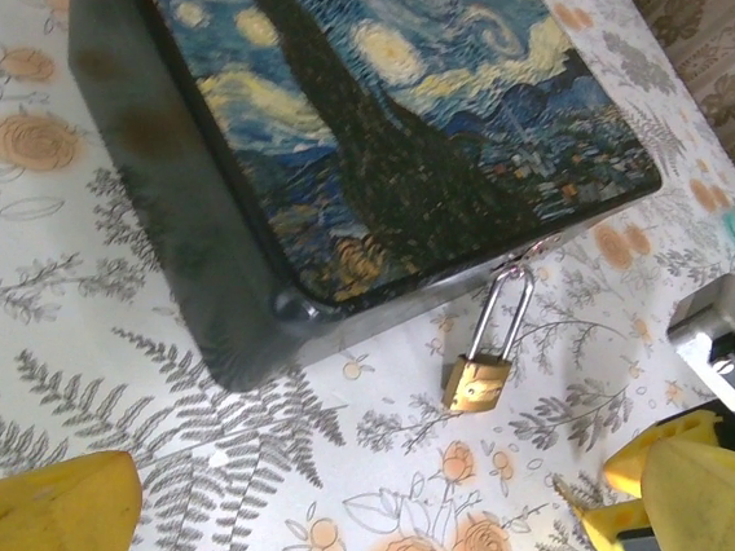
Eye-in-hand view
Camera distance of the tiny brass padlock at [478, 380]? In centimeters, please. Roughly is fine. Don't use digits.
Twenty-three centimetres.
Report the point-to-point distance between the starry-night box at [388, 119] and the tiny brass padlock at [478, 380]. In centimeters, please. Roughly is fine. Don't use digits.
Twelve centimetres.
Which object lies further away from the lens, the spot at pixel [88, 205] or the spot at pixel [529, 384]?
The spot at pixel [529, 384].
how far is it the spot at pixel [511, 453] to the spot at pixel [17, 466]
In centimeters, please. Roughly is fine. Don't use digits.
Twenty centimetres.
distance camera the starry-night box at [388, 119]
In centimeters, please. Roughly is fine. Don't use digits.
Eighteen centimetres.
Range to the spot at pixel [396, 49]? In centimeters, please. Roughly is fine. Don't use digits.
Twenty centimetres.
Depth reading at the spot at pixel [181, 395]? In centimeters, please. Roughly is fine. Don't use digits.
Nineteen centimetres.
